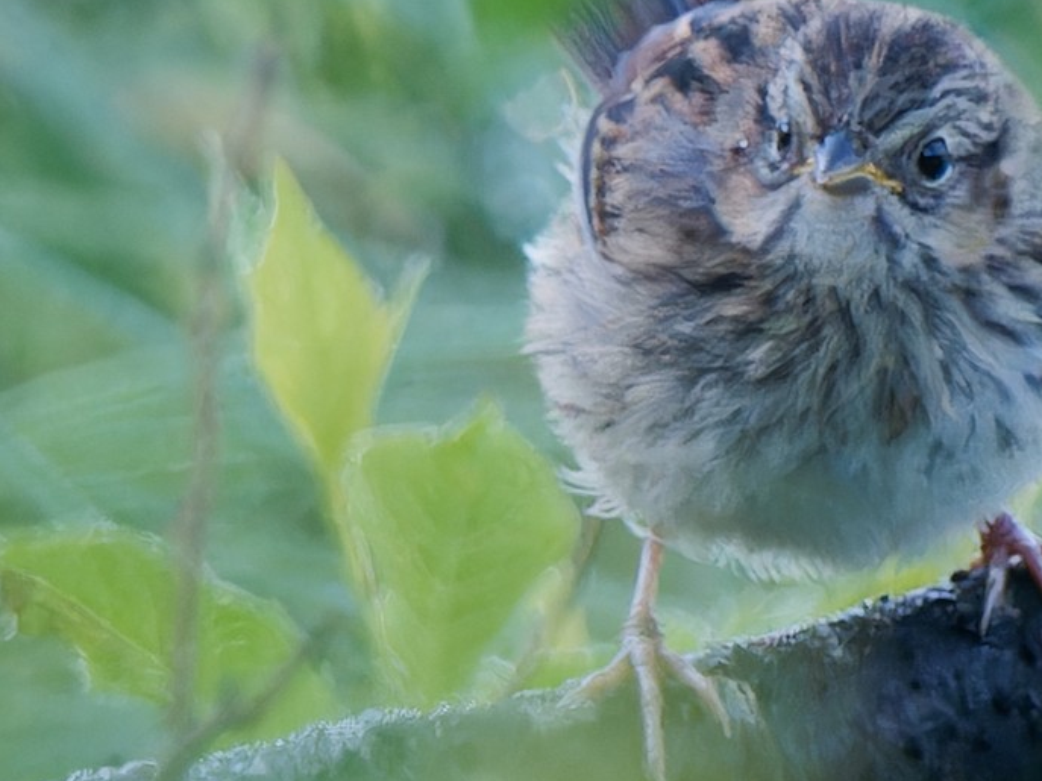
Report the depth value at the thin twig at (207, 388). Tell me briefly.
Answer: It's roughly 28 centimetres from the lens.
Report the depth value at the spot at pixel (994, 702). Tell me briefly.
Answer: It's roughly 35 centimetres from the lens.
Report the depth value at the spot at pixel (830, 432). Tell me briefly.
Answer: It's roughly 40 centimetres from the lens.
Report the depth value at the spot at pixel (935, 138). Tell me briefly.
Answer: It's roughly 41 centimetres from the lens.
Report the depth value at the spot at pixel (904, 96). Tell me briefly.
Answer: It's roughly 41 centimetres from the lens.
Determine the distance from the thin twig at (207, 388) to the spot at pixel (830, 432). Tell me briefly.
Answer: Around 13 centimetres, point to point.
